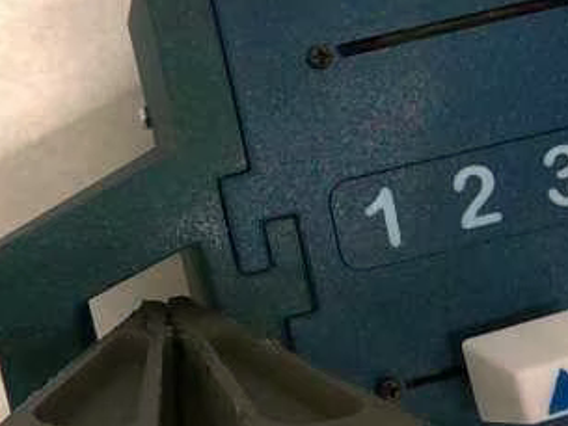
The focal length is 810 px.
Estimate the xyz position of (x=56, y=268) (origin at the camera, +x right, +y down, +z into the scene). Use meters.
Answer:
(-0.038, 0.010, 0.132)

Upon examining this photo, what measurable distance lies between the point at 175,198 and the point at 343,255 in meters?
0.030

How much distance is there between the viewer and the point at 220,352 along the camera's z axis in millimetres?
113

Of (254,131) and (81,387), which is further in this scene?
(254,131)

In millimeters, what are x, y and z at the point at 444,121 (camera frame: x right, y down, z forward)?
(26, -15, 142)

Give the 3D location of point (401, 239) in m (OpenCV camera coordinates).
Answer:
(0.019, 0.004, 0.143)

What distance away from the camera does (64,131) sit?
0.626 feet

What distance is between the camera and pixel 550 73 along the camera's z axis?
0.145 m

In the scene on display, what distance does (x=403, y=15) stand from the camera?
13.9cm

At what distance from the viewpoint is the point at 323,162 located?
0.456ft

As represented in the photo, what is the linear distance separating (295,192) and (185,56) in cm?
2.9

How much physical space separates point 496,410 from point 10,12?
13.4 cm

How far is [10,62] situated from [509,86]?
11.1 centimetres

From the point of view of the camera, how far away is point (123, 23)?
190 millimetres

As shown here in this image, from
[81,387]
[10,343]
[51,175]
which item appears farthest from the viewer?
[51,175]

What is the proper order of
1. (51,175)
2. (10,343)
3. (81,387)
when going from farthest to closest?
(51,175), (10,343), (81,387)

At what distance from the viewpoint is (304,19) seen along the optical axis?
0.135 metres

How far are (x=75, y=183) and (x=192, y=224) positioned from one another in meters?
0.068

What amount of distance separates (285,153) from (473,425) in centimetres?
5.8

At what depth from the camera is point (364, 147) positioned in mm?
140

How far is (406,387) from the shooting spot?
0.482 ft

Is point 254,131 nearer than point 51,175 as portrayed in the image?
Yes
